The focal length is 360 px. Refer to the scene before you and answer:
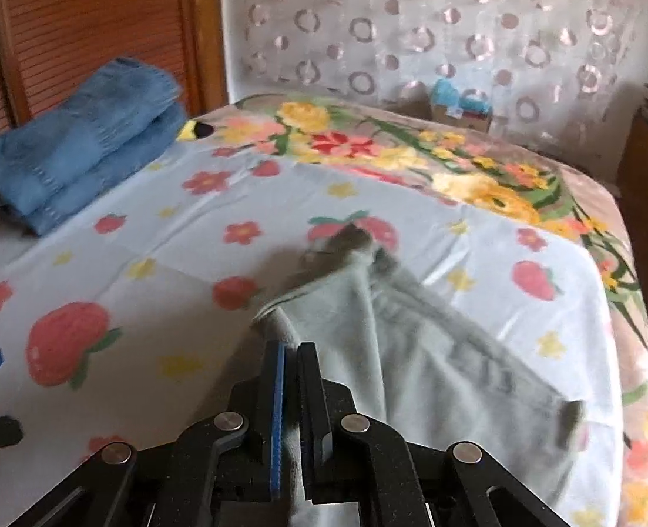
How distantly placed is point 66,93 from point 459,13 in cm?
176.6

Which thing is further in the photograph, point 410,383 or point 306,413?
point 410,383

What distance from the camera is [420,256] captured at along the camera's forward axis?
0.298 m

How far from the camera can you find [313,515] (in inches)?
5.53

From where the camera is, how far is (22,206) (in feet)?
0.822

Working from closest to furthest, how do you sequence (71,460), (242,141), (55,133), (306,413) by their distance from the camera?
(306,413)
(71,460)
(55,133)
(242,141)

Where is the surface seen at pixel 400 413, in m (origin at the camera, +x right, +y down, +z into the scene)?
(0.044, 0.084, 0.189)

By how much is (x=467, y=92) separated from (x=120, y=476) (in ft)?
6.749

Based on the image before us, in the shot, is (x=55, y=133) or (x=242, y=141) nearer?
(x=55, y=133)

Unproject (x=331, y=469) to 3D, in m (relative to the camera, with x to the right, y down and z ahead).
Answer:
(0.003, 0.044, 0.069)

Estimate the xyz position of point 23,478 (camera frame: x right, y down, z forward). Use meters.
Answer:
(-0.173, 0.132, 0.129)

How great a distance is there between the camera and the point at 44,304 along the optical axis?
0.231 meters

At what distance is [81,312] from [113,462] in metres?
0.223

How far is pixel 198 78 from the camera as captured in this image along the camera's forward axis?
1198 mm

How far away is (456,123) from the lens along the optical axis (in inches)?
61.93

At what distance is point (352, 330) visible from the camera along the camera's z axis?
0.208 meters

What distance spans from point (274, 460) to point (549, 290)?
293 mm

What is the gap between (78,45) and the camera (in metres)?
0.676

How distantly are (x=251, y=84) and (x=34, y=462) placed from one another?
2363 millimetres

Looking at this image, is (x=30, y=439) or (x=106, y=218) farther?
(x=106, y=218)

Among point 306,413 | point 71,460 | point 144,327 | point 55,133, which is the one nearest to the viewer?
point 306,413

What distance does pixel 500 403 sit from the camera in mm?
194

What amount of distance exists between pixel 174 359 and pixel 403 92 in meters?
1.975
